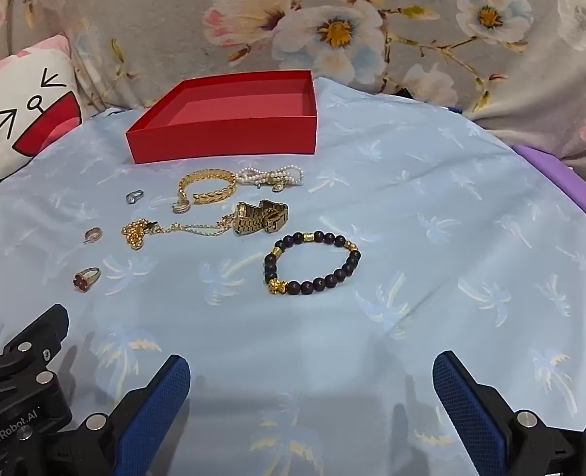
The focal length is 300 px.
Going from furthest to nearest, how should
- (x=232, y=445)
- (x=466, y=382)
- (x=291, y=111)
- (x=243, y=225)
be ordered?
(x=291, y=111)
(x=243, y=225)
(x=232, y=445)
(x=466, y=382)

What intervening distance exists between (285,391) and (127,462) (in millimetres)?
88

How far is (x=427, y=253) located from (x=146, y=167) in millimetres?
328

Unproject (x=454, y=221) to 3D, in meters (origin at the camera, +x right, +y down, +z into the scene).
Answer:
(0.150, -0.019, 0.253)

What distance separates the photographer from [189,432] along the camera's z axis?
4.30 inches

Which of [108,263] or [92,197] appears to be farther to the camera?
[92,197]

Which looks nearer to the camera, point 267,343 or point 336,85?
point 267,343

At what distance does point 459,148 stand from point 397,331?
0.388 m

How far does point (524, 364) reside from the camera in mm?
130

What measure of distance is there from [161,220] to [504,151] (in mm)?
568

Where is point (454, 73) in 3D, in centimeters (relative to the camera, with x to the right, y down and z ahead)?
(32.0, -35.2, 48.5)

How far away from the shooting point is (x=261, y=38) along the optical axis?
19.80 inches

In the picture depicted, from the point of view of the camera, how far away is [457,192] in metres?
0.300

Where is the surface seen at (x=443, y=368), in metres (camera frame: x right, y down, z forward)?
(0.056, 0.047, 0.093)

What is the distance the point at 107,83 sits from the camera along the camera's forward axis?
0.560 metres

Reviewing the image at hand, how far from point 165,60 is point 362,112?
44.1 cm

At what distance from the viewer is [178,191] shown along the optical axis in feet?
0.912

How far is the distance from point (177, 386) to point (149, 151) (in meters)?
0.329

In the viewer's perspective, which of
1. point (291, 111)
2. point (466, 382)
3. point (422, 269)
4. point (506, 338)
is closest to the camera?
point (466, 382)

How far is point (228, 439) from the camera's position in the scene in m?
0.108

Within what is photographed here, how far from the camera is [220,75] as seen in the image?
0.490 meters

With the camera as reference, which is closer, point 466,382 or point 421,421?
point 466,382

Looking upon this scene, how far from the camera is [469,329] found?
15.5cm
